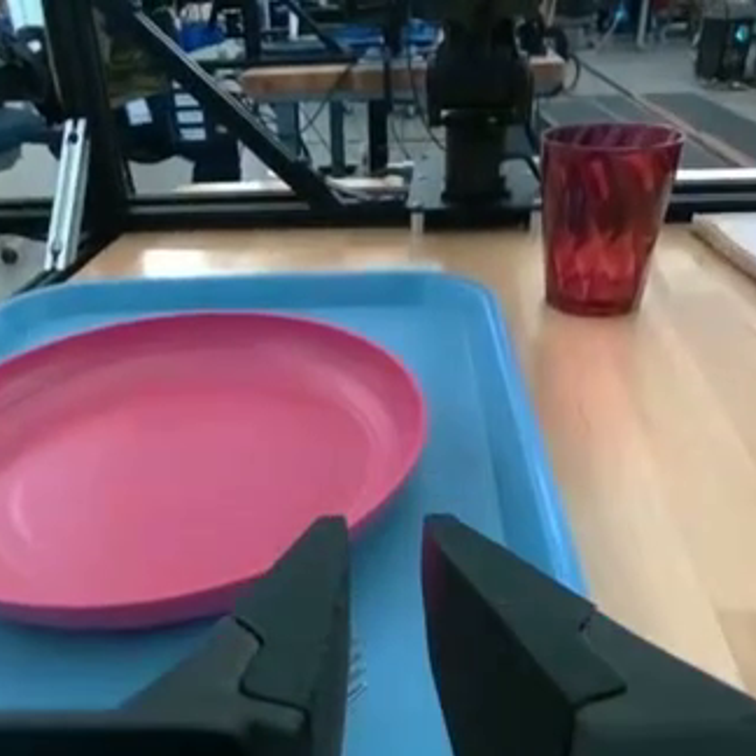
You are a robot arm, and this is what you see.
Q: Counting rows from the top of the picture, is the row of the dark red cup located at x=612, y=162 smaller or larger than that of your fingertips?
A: Smaller
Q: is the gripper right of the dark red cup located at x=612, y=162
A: No
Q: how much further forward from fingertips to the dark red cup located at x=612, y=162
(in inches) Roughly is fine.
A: 15
